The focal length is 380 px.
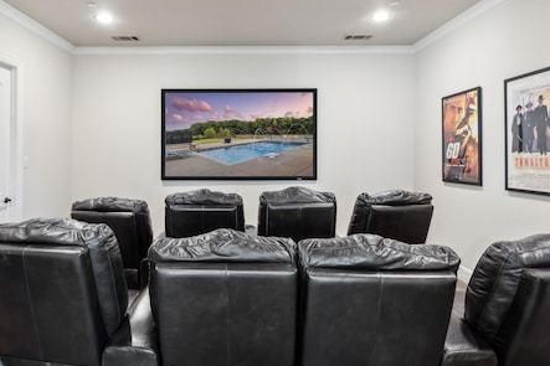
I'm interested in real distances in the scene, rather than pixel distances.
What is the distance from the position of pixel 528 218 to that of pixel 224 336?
10.1 feet

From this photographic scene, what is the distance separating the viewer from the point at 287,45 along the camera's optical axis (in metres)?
5.17

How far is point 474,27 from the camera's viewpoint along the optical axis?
406cm

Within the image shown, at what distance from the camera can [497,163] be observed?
387 centimetres

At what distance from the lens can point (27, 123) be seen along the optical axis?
158 inches

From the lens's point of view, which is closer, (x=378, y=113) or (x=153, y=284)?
(x=153, y=284)

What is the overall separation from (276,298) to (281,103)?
410 centimetres

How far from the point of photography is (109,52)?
5.04 m

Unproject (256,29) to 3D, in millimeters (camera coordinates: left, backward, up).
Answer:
(232, -4406, 1865)

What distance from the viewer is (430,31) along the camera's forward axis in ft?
15.6

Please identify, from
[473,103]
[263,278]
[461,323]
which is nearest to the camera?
[263,278]

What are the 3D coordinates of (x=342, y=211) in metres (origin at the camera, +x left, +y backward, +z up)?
(-0.93, -5.53, -0.39)

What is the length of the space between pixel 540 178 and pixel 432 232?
1920mm

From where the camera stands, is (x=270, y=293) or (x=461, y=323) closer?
(x=270, y=293)

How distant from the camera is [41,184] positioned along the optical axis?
14.3 ft

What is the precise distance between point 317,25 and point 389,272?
355 cm

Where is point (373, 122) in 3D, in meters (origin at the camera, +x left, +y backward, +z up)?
(-1.38, -5.49, 0.89)

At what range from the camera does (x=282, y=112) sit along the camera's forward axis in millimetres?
5344

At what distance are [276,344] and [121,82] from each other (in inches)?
183

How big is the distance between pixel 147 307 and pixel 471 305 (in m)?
1.58

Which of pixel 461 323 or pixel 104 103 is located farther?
pixel 104 103

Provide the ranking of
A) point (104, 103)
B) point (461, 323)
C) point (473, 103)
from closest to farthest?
point (461, 323) → point (473, 103) → point (104, 103)

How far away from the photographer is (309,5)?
3.73m
